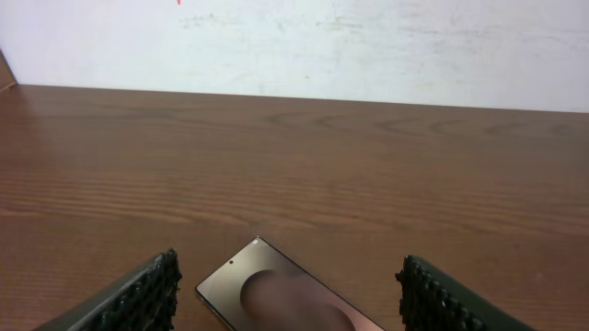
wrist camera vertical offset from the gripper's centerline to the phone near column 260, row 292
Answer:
13.2 centimetres down
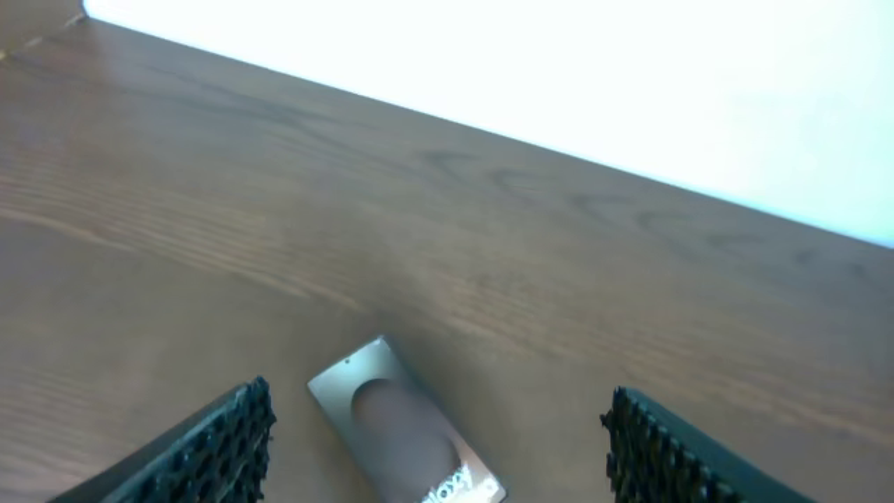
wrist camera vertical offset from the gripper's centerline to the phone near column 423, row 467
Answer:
21.8 centimetres down
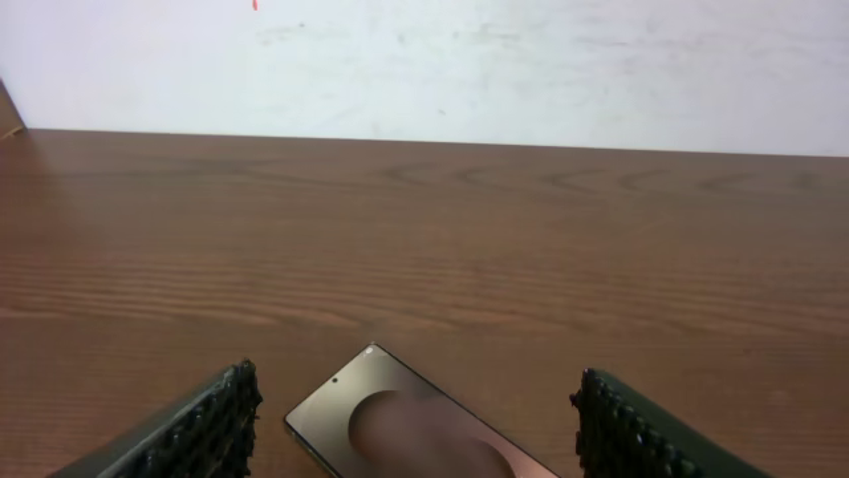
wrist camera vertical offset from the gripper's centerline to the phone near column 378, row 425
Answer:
13.3 centimetres down
